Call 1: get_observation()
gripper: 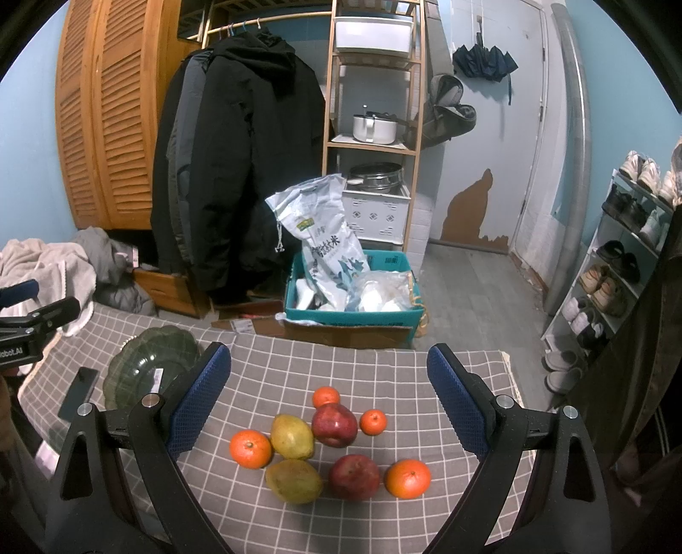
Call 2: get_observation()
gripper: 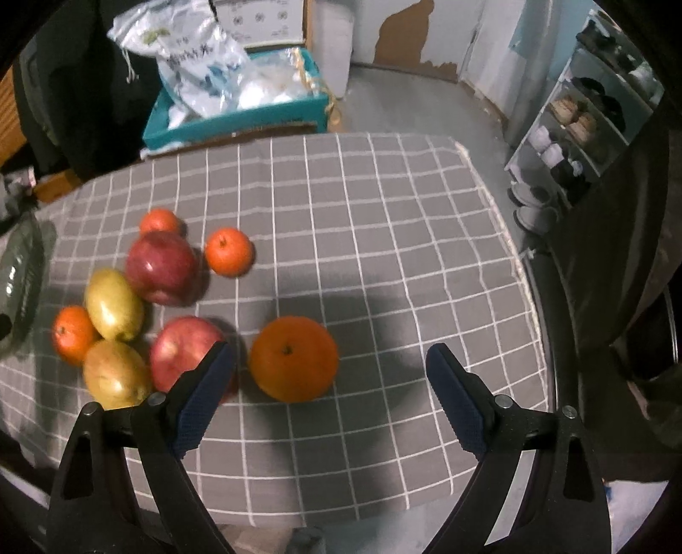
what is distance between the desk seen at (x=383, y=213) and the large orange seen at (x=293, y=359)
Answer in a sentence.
That's roughly 183mm.

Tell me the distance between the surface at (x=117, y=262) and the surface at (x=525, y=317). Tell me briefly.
Around 449mm.

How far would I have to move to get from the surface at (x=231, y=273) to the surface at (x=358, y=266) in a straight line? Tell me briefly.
Best guess: 120mm.

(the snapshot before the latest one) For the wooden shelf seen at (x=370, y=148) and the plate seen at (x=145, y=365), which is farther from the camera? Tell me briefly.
The wooden shelf.

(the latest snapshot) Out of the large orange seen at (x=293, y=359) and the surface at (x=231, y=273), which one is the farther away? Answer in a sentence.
The surface at (x=231, y=273) sits farther back.

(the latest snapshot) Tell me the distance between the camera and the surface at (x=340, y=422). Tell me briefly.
190mm from the camera.

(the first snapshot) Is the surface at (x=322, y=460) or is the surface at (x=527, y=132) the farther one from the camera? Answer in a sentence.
The surface at (x=527, y=132) is farther.

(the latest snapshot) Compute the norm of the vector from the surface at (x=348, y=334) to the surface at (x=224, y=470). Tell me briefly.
Around 160mm.

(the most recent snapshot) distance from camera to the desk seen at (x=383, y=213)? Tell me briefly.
275mm.

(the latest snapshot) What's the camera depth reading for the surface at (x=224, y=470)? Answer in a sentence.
It's roughly 156mm from the lens.

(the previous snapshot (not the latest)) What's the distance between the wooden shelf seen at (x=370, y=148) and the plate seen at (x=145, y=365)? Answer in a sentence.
It's about 826mm.

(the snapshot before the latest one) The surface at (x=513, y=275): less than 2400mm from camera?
Yes

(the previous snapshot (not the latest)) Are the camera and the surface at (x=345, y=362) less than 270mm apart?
No

